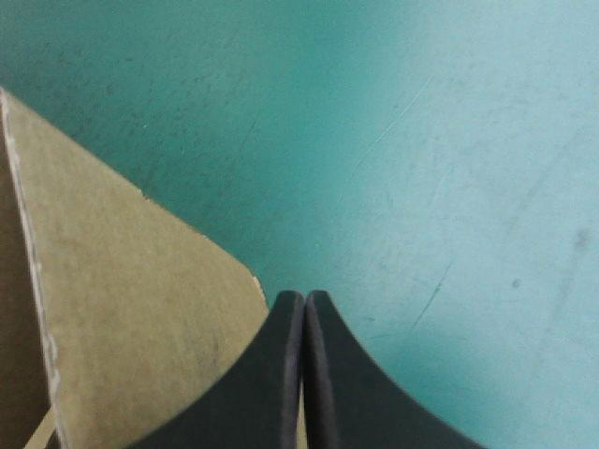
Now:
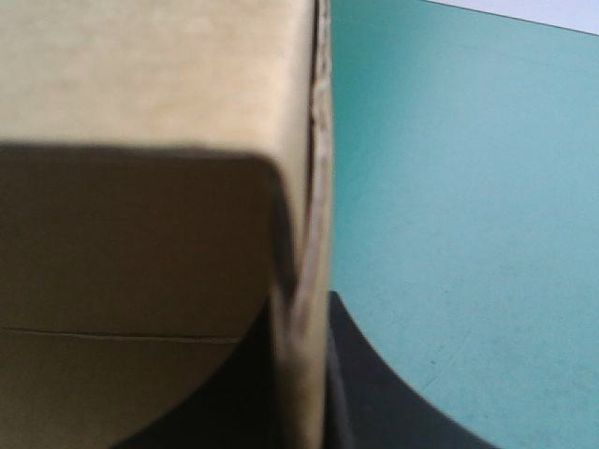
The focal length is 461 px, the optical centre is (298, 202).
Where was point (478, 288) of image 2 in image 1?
[445, 42]
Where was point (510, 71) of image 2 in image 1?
out of view
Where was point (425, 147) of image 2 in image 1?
out of view
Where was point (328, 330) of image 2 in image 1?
on the gripper
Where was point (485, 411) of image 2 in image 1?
[442, 139]
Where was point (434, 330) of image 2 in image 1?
[403, 85]
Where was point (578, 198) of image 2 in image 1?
out of view
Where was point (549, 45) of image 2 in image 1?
out of view
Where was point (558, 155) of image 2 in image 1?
out of view
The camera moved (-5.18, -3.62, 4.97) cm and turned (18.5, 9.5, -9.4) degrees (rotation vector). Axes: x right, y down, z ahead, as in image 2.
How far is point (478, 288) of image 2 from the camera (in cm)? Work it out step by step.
Same point in image 1: (445, 42)
Lens distortion: small
Without the rotation = (445, 42) rotated by (-18.5, -9.5, 9.4) degrees = (369, 217)
Disparity in x = 369 − 478 = -109 px
Pixels from centre = 369 − 298 = 71 px
Depth = (focal length × move right − pixels from centre × move ahead) / disparity = (461 × (-5.18) − 71 × 4.97) / (-109) = (-2387.98 − 352.87) / (-109) = -2740.85 / (-109) = 25.1 cm
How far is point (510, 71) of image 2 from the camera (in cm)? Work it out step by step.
Same point in image 1: out of view, so can't triangulate
Depth by eye ≈ 35.3 cm
